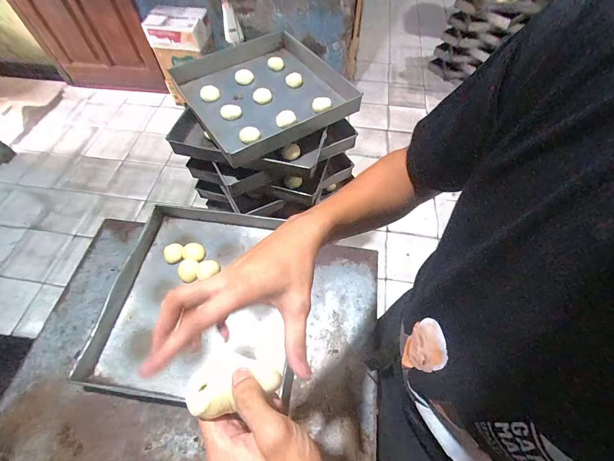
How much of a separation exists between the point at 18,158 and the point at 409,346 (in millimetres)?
2772

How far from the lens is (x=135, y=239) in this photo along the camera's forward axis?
83.9cm

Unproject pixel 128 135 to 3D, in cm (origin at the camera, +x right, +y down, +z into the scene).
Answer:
(-124.1, -66.3, 202.6)

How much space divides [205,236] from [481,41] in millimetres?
2523

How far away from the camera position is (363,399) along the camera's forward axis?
25.22 inches

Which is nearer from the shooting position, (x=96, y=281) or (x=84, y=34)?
(x=96, y=281)

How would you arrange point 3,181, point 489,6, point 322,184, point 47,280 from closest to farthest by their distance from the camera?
point 322,184 → point 47,280 → point 3,181 → point 489,6

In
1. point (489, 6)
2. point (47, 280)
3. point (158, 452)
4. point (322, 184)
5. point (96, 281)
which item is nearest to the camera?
point (158, 452)

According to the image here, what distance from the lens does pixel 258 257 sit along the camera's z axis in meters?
0.287

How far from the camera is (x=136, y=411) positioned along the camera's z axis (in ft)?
2.058

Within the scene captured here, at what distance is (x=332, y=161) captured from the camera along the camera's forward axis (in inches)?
38.23

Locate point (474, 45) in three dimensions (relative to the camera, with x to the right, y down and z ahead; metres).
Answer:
(1.254, -1.383, 2.178)

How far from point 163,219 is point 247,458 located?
2.411ft

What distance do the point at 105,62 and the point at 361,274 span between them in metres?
2.603

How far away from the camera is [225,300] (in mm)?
256

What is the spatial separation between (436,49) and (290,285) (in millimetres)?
2751

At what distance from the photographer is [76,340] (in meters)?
0.703

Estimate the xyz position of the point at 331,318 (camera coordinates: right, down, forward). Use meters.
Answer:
(0.060, 0.218, 0.718)

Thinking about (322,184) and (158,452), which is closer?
(158,452)

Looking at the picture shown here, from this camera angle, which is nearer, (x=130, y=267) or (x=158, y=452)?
(x=158, y=452)

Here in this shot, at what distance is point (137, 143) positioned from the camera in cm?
203.2

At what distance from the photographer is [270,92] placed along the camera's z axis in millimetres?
946

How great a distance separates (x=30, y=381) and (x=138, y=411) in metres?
0.271
